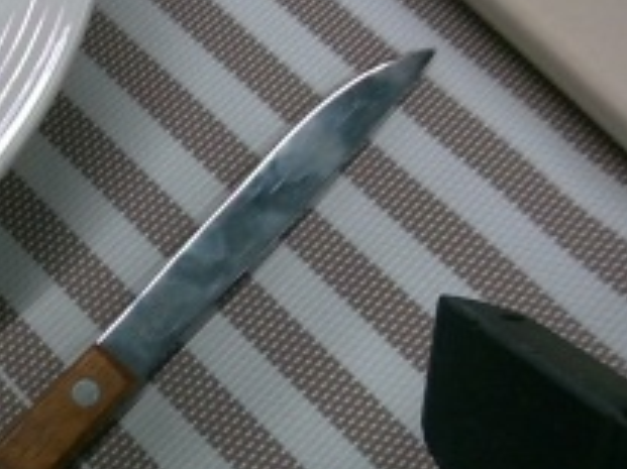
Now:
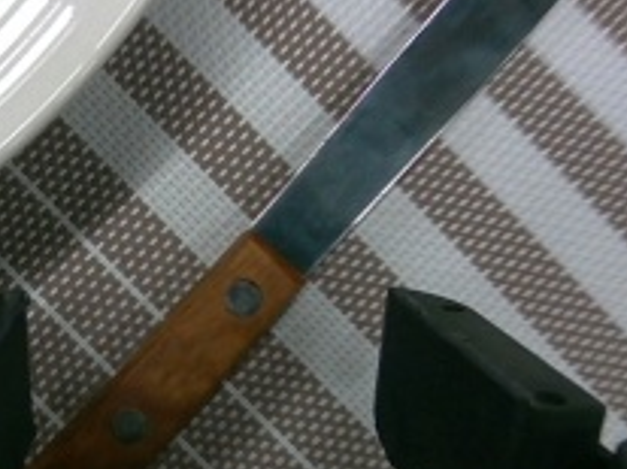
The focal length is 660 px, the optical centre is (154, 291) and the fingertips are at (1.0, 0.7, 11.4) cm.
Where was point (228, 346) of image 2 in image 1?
[71, 428]
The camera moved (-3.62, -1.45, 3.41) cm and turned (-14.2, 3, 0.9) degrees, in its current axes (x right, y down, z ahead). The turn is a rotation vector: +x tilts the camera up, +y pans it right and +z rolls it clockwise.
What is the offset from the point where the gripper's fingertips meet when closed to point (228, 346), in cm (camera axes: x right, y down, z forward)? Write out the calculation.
Match in image 1: (71, 428)
Lens distortion: small
Without the rotation = (71, 428) rotated by (14.2, -3, -0.9) degrees = (38, 264)
Shift in x = 38 - 228 = -190 px
Pixels from centre = 38 - 154 = -116 px
Depth = (focal length * move right - pixels from centre * move ahead) / shift = (660 * (-3.62) - (-116) * 3.41) / (-190) = (-2389.2 - (-395.56)) / (-190) = -1993.64 / (-190) = 10.5 cm
Right of the camera = (x - centre x) * depth / focal length = (228 - 154) * 10.5 / 660 = 1.2 cm
Down from the camera = (y - centre y) * depth / focal length = (346 - 291) * 10.5 / 660 = 0.9 cm
From the fingertips = (right, down, depth) - fingertips = (1.2, 0.9, 10.5) - (1.0, 0.7, 11.4) = (0.2, 0.2, -0.9) cm
If I closed now, would that point be between the fingertips? yes
